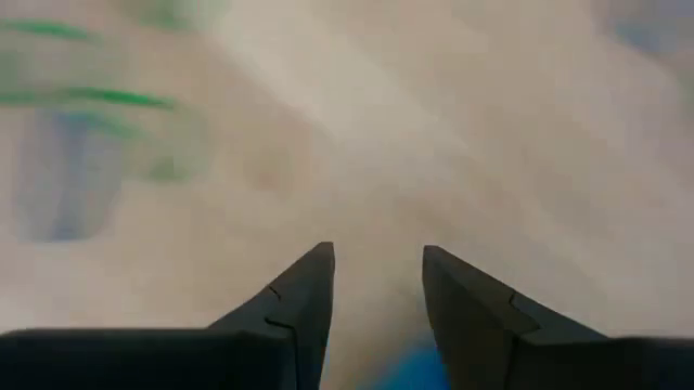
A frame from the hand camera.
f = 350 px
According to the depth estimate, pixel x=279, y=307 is 65 mm from the camera.
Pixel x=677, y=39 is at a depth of 179 mm.
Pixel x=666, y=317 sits 189 mm from the camera.
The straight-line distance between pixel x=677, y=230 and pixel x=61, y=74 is 351 mm.
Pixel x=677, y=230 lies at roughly 185 mm from the camera.
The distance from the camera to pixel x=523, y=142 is 187 mm.
